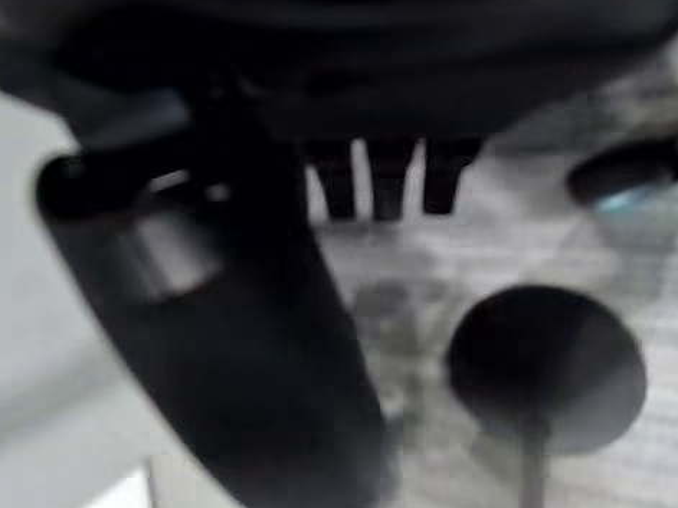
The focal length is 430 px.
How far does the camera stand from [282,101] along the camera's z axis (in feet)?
0.232

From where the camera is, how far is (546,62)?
57 millimetres

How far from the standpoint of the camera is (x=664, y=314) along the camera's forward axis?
1.885ft

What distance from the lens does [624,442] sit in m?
0.641

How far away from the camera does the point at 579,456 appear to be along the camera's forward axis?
674 mm

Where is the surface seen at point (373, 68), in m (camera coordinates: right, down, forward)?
(0.005, -0.026, 0.059)

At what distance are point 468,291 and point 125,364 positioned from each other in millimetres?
690

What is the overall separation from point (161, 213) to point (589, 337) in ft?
2.155

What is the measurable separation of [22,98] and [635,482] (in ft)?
2.812

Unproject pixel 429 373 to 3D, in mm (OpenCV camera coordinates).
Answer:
(165, 216, 779)

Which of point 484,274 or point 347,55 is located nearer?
point 347,55

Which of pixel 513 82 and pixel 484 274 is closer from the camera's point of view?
pixel 513 82

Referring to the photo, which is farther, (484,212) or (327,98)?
(484,212)

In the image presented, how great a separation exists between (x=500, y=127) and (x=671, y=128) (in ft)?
1.949

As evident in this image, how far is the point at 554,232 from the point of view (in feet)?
2.029

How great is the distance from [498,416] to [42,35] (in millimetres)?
716

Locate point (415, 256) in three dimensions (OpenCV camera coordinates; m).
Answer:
(0.133, 0.005, 0.745)

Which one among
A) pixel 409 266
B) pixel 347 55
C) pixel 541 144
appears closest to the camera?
pixel 347 55

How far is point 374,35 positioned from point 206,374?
50 mm

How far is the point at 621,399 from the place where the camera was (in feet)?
1.894

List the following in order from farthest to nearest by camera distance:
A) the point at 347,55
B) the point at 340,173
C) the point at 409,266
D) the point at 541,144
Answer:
1. the point at 409,266
2. the point at 541,144
3. the point at 340,173
4. the point at 347,55

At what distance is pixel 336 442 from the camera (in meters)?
0.071

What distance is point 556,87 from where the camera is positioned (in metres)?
0.063
